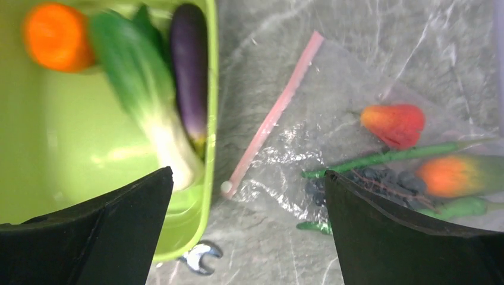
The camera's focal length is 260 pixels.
How far should I advance the hand so its fingertips are level with the zip-top bag @ <342, 77>? 227 mm
State whether the green tub @ <211, 89> appears left or right of the gripper. left
Which way to the zip-top bag @ <342, 77> from the tool tip, left or right? right
